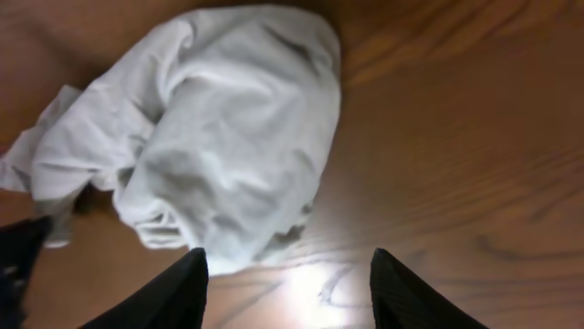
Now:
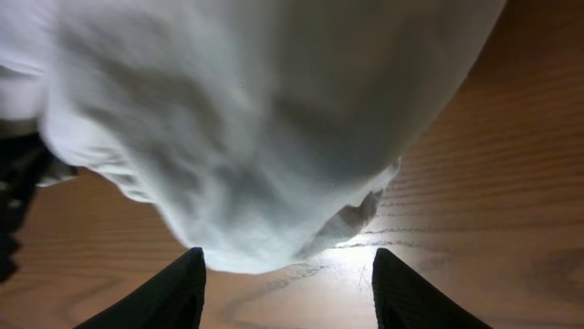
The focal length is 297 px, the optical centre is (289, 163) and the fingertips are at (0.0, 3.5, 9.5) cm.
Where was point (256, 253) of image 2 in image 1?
[233, 259]
